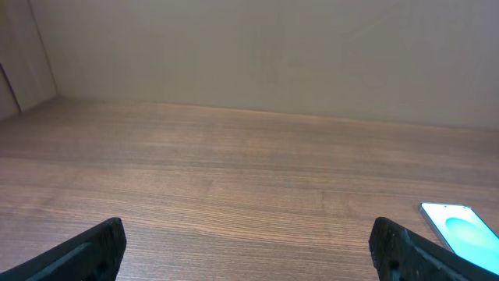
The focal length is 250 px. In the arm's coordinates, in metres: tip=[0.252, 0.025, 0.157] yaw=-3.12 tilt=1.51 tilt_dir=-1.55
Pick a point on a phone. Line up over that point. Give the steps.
Phone: at (460, 233)
Going straight down, the gripper lands: below the image
Offset right in the image ≈ 0.274 m
Offset up in the image ≈ 0.150 m
Image right, in the arm's axes = (cos(yaw), sin(yaw)) = (cos(-3.12), sin(-3.12)) = (-1.000, -0.022)
Image up, in the arm's axes = (-sin(yaw), cos(yaw)) = (0.022, -1.000)
Move = offset right * image right + offset up * image up = 0.274 * (-1.000, -0.022) + 0.150 * (0.022, -1.000) = (-0.271, -0.156) m
New position = tip + move = (0.252, 0.025) + (-0.271, -0.156) = (-0.019, -0.131) m
Length of the move = sqrt((-0.271)^2 + (-0.156)^2) = 0.313 m
Lined up to begin with (within 0.02 m)? 0.313 >= 0.02, so no
